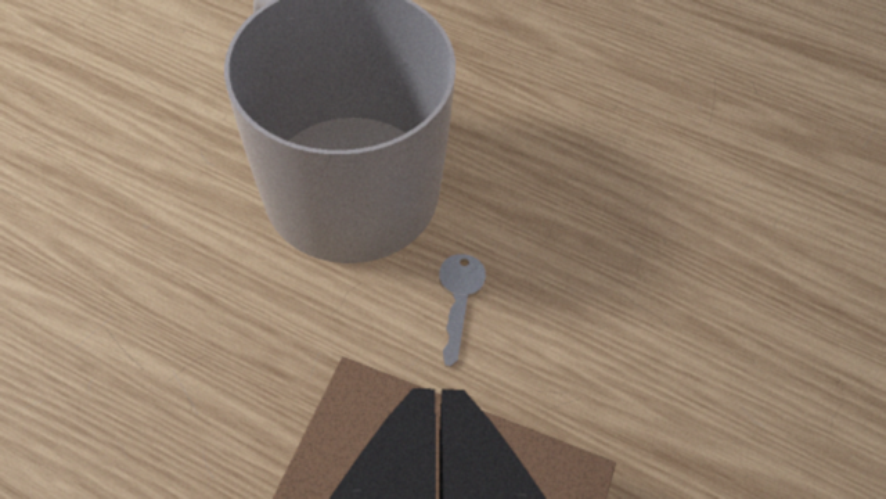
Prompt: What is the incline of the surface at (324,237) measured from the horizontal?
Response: approximately 87°

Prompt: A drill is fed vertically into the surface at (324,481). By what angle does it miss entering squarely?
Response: approximately 0°

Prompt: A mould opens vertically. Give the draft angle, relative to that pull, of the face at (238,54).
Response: approximately 2°

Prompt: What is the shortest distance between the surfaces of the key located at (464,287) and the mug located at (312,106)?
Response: approximately 1.7 centimeters

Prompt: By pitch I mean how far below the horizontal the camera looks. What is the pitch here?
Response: approximately 59°

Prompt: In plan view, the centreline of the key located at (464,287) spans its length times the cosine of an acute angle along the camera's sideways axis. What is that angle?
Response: approximately 90°

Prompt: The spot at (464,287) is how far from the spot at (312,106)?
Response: approximately 11.0 centimeters

